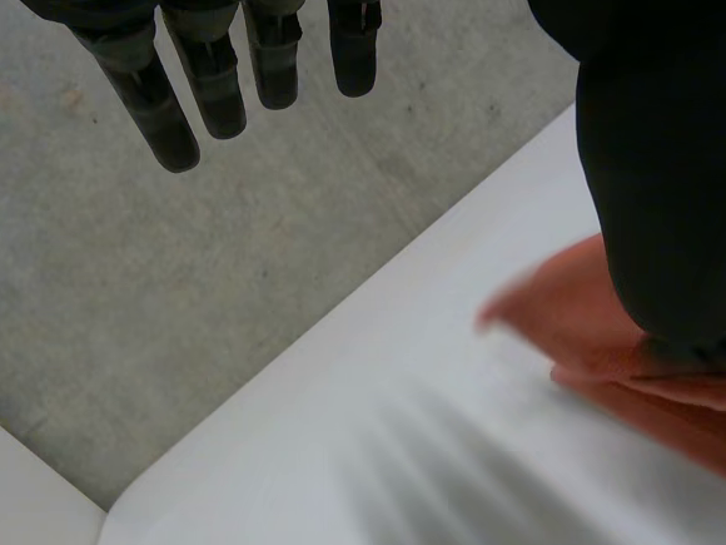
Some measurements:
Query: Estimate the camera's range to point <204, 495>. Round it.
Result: Its depth is about 49 centimetres.
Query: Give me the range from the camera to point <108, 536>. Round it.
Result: Around 56 centimetres.
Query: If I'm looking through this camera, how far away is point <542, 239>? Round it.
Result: Its depth is about 47 centimetres.
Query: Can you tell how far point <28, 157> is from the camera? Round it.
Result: Around 58 centimetres.
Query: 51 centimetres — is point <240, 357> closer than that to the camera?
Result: no
